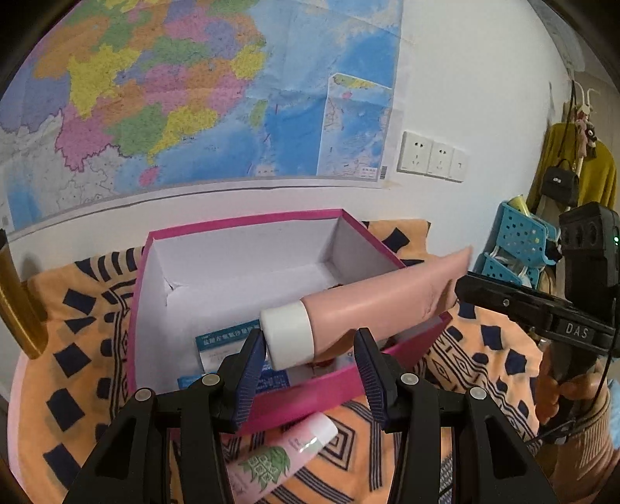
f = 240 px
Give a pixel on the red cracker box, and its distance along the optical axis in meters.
Red cracker box not visible

How far back from the lens is the pink tube @ (372,301) (meters)? Roughly is fine. Leave out the unit.
0.12

Give a pixel on the magenta box, and its distance along the optical axis in meters.
(248,271), 0.37 m

